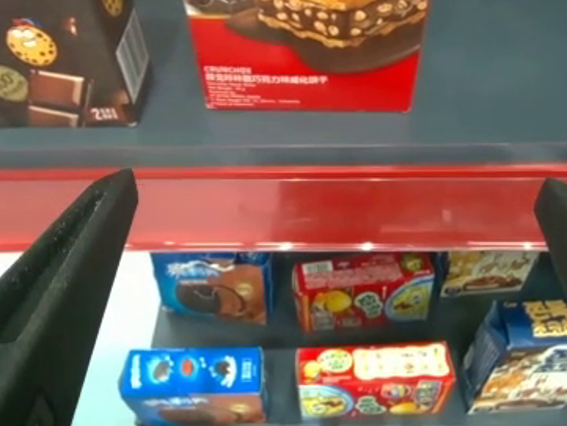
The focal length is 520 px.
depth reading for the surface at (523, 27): 26.2 cm
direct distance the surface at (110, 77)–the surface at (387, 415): 41.9 cm
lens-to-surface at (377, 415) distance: 49.8 cm
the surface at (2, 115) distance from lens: 22.6 cm
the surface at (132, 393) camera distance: 45.8 cm
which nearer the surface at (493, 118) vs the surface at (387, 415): The surface at (493, 118)
